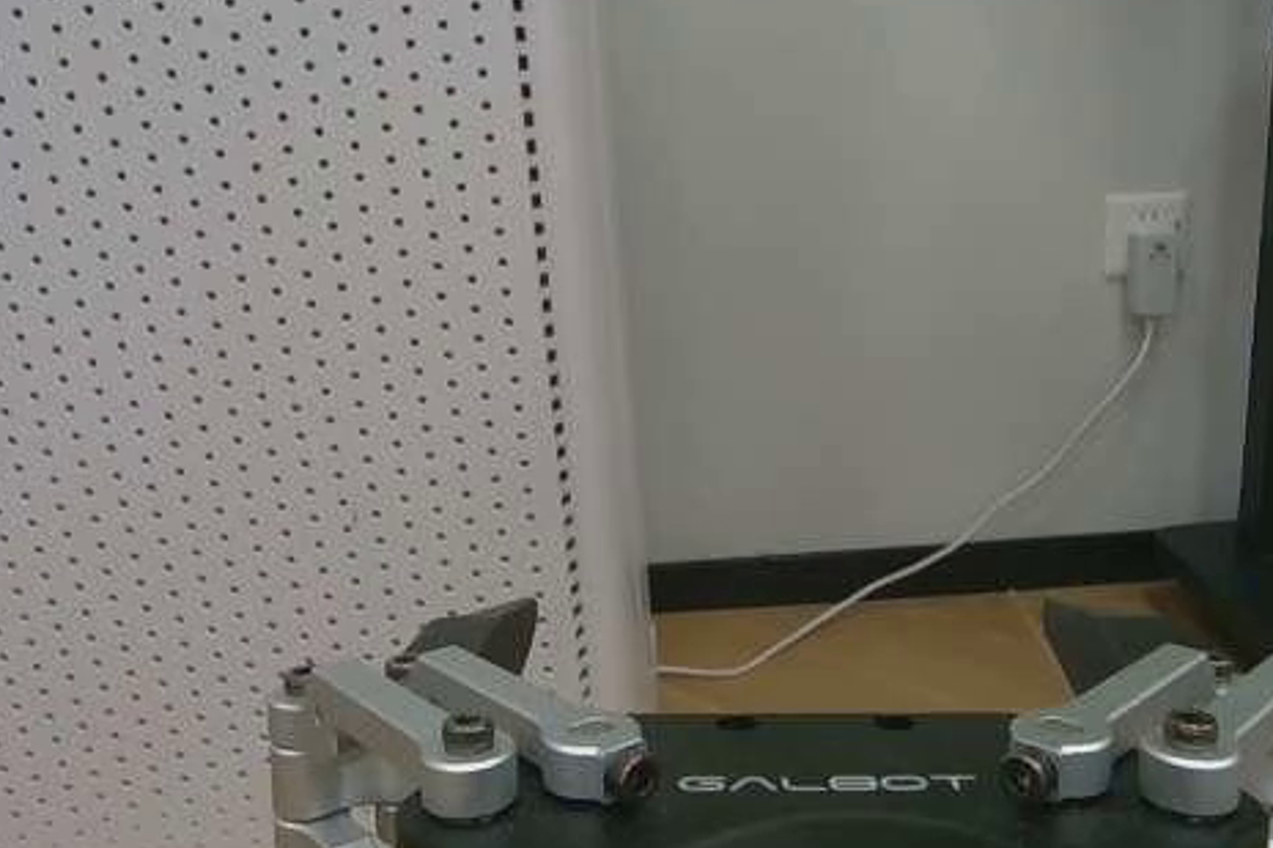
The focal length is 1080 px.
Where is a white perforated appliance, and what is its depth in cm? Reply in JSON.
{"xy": [242, 336], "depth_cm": 56.4}
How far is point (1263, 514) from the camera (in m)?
1.04
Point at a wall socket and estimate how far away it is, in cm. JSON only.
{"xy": [1131, 212], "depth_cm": 108.5}
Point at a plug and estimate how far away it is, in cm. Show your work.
Location: (1150, 281)
Endpoints: (1153, 231), (1153, 316)
Apparent size = 316 − 231 = 85 px
Physical size ≈ 8.5 cm
Depth = focal length × physical size / apparent size = 1080 × 8.5 / 85 = 108.0 cm
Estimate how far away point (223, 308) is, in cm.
56.0
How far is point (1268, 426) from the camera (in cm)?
101.7
